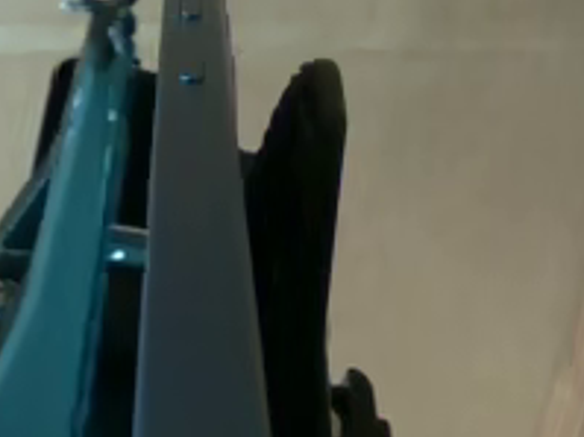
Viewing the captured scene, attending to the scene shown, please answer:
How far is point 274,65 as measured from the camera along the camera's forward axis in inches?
18.94

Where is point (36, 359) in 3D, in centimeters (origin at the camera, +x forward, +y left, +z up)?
(13.0, 3.5, -2.0)

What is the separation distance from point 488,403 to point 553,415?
0.042m

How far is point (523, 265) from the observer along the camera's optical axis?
0.582 m

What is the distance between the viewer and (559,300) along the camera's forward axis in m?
0.602

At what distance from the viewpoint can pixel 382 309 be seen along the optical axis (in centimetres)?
59.4

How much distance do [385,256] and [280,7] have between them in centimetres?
17.3

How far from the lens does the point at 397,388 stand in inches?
25.17

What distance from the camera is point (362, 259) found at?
0.567 meters

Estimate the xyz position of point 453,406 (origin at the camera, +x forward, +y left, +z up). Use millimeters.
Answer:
(655, -109, -128)

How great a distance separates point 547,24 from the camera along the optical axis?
1.586 feet

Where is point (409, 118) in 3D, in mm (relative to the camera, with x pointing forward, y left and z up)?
(510, -61, 53)

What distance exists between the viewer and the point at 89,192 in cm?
13.0

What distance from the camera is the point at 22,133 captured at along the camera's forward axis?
0.488 m
